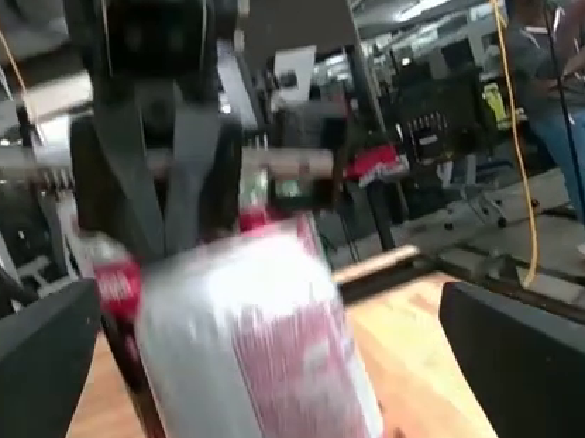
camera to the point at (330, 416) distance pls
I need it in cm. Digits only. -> 12
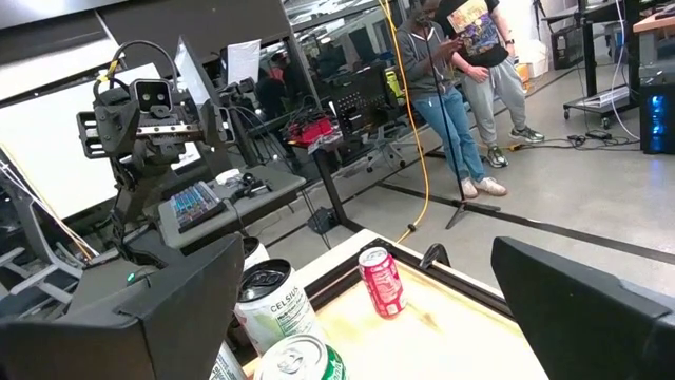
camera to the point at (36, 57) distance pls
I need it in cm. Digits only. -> 269
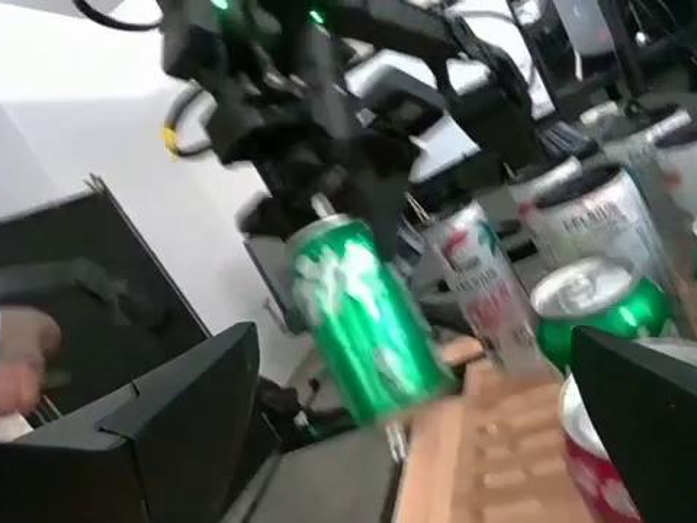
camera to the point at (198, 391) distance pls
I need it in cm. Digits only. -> 8
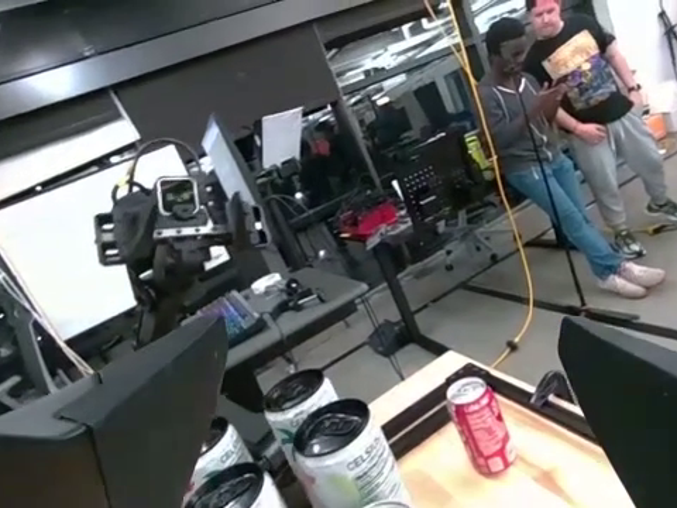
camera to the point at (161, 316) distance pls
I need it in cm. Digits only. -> 63
